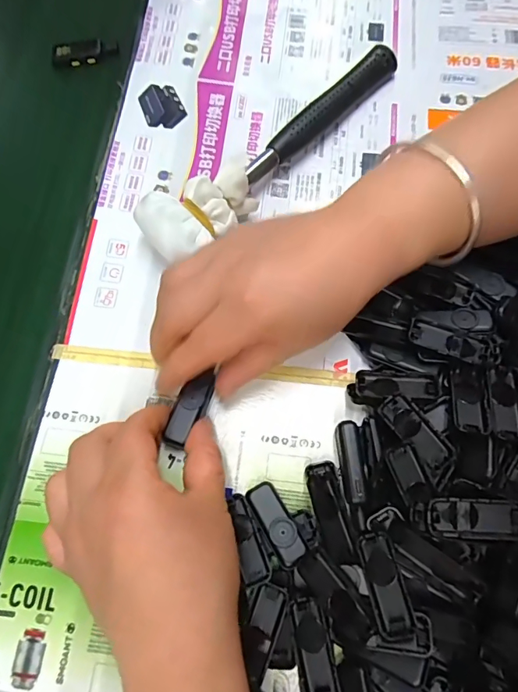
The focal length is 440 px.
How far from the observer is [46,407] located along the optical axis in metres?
0.275

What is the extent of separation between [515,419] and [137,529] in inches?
7.80

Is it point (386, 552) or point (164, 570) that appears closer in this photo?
point (164, 570)

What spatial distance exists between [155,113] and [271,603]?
0.344 metres

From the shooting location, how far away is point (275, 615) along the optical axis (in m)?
0.230

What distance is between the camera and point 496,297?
0.887ft

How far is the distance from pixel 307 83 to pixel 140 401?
0.905ft

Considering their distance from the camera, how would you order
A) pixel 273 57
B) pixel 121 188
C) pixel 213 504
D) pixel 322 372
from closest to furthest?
pixel 213 504, pixel 322 372, pixel 121 188, pixel 273 57

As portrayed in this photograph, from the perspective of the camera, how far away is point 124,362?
0.284 meters

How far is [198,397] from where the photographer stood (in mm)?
262

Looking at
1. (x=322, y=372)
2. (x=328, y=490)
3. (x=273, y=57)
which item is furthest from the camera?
(x=273, y=57)

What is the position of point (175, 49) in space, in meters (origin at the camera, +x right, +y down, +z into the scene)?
(-0.068, -0.240, 0.359)

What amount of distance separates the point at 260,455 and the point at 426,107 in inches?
11.37

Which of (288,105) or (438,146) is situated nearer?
(438,146)

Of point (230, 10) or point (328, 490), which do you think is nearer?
point (328, 490)

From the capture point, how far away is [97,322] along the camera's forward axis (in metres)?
0.292

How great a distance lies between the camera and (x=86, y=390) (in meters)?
0.279

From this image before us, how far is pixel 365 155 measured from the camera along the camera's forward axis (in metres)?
0.332

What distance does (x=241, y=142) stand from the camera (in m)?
0.337

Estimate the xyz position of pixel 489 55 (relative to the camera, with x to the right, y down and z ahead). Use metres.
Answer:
(0.185, -0.233, 0.356)

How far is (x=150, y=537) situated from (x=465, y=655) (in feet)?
0.526

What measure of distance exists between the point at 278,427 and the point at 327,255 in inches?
4.31

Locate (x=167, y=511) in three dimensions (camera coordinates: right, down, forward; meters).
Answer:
(-0.040, 0.073, 0.195)
